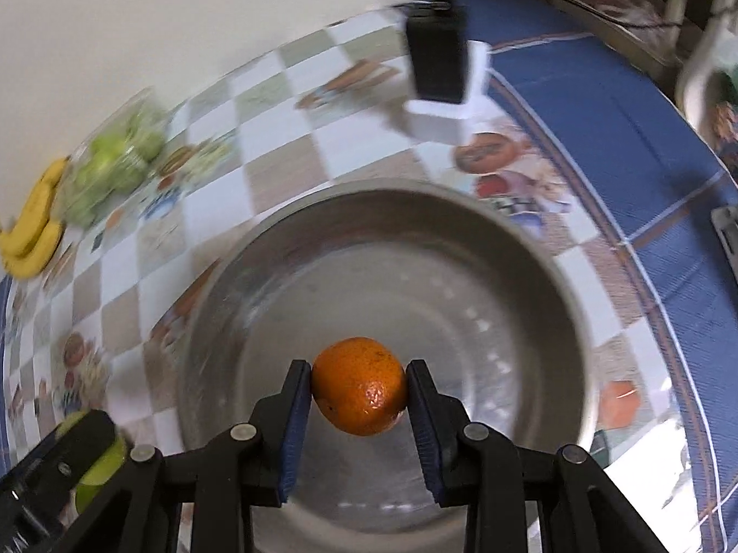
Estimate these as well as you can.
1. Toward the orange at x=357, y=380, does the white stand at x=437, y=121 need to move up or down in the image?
Down
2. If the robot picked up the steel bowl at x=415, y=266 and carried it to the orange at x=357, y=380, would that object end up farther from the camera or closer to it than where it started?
Closer
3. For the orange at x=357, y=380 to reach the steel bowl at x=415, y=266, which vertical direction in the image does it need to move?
Up
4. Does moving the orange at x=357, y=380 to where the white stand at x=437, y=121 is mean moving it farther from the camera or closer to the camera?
Farther
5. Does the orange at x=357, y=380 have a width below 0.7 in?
No
